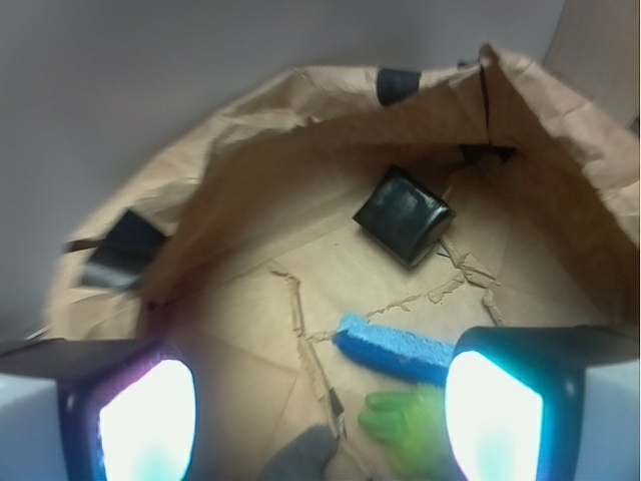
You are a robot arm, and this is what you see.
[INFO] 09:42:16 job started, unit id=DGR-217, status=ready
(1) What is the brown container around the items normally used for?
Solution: It is normally used for carrying or holding things such as groceries.
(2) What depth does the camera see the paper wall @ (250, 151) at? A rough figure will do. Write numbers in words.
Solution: Seventeen centimetres.
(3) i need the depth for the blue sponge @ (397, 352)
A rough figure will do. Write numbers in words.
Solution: Sixteen centimetres.
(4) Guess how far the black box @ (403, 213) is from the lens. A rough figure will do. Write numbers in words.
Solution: Nineteen centimetres.
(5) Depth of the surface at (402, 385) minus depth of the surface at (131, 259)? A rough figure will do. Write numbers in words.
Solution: Four centimetres.
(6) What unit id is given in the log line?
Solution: The unit id is DGR-217.
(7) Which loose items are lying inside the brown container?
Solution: Black block, blue stick-like piece, green object, grey object
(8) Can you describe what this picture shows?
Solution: A gripper with two glowing fingertips is over an open, crumpled brown paper bag with a few small objects inside, including a black block and a blue stick-like piece.
